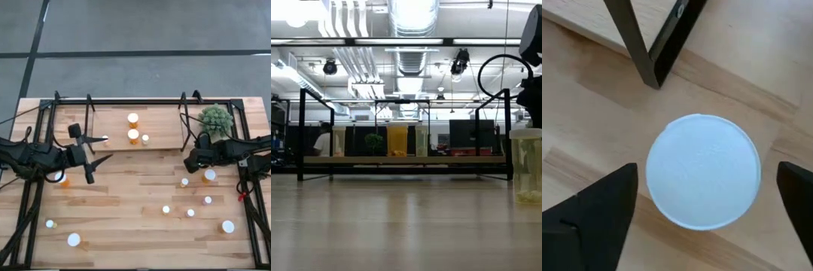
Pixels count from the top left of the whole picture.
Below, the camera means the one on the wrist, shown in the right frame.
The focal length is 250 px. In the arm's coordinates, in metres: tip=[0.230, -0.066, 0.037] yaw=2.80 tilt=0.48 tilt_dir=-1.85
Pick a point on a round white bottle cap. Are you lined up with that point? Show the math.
Round white bottle cap: pixel (703, 180)
Where the gripper would land: (714, 175)
Error right in the image ≈ -0.005 m
Error up in the image ≈ -0.002 m
Image right, in the arm's axes = (cos(yaw), sin(yaw)) = (cos(2.80), sin(2.80)) = (-0.942, 0.335)
Image up, in the arm's axes = (-sin(yaw), cos(yaw)) = (-0.335, -0.942)
Move = error right * image right + error up * image up = -0.005 * (-0.942, 0.335) + (-0.002) * (-0.335, -0.942) = (0.005, 0.000) m
Goal = tip + move = (0.230, -0.066) + (0.005, 0.000) = (0.235, -0.066) m
Length of the move = sqrt(0.005^2 + 0.000^2) = 0.005 m
Lined up (within 0.02 m)? 0.005 < 0.02, so yes
